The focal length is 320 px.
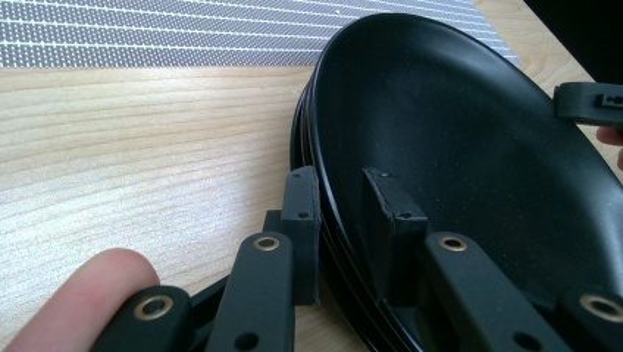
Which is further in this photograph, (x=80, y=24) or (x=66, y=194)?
(x=80, y=24)

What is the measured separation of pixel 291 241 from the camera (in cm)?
7.5

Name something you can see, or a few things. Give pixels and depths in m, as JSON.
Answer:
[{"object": "top plate", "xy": [472, 163], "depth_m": 0.199}]

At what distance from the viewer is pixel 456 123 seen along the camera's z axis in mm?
207

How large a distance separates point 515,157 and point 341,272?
0.18 meters

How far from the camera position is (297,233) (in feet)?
0.24

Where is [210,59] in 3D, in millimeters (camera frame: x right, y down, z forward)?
(-54, -63, 172)

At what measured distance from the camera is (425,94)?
0.666ft

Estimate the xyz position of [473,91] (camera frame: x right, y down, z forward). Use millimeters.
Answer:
(111, -58, 218)

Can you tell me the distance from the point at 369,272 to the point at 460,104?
6.56 inches

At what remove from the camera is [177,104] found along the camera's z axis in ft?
0.49

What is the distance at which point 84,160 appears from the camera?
0.399 feet

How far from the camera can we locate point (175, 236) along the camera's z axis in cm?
12.3

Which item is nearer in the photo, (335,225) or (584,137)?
(335,225)

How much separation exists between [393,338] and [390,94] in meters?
0.14

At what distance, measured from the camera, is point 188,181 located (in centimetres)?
13.5

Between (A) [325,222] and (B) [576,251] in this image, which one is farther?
(B) [576,251]

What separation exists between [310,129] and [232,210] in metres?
0.06
